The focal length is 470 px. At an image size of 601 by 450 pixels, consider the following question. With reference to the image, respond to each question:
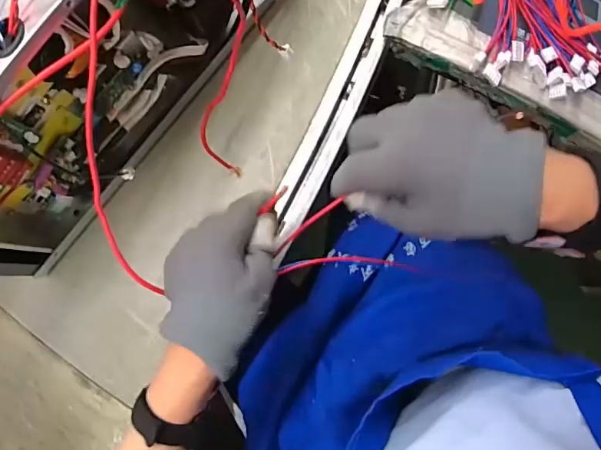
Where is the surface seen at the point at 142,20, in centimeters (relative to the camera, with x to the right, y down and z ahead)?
(-17.4, -23.1, 47.5)

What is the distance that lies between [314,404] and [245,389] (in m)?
0.109

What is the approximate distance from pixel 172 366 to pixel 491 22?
47.1 cm

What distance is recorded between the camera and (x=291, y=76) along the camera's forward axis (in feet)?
1.658

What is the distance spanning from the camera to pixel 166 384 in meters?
0.311

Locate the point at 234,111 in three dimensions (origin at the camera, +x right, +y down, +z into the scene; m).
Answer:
(-0.071, -0.124, 0.505)

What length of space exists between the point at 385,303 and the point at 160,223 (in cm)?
27.3

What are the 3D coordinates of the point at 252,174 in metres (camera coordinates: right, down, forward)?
(-0.050, -0.054, 0.496)

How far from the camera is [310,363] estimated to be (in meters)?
0.525

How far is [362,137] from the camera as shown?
0.293 m

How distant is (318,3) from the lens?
50.9 centimetres

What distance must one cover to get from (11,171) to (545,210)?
39.1 centimetres

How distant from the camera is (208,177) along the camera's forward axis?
49.8cm

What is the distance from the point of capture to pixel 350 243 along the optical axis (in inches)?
23.53

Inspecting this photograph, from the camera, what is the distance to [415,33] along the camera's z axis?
0.473 m

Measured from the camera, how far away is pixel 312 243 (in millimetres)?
655
